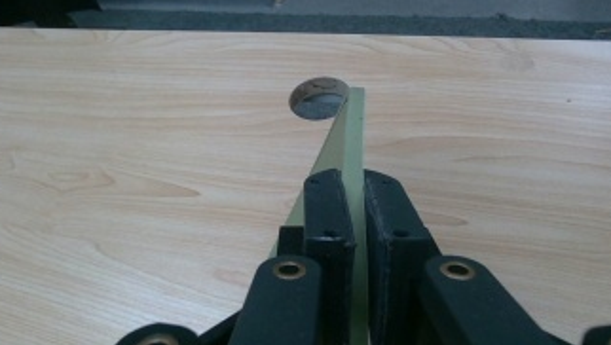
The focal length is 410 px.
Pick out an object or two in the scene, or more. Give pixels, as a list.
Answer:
- held plate (342,152)

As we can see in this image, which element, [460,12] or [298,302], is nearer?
[298,302]

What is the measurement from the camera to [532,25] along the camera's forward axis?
47.26 inches

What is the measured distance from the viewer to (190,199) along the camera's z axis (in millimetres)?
286

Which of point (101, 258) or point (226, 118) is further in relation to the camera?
point (226, 118)

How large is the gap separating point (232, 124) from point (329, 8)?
1.23m

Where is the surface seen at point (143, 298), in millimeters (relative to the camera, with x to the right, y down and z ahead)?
(-96, 75, 246)

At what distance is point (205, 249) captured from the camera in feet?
0.85

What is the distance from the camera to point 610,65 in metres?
0.30

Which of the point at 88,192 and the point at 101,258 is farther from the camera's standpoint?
the point at 88,192

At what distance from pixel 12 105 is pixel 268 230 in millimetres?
301

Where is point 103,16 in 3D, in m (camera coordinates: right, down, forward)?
(-0.798, -0.620, 1.645)

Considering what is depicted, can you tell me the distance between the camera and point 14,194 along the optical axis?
1.044ft

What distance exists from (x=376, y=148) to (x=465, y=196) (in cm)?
6.8

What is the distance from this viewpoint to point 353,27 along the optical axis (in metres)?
1.34

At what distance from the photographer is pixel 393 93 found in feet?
1.04

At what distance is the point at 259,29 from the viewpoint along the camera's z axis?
4.678 feet

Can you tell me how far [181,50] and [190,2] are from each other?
4.376ft
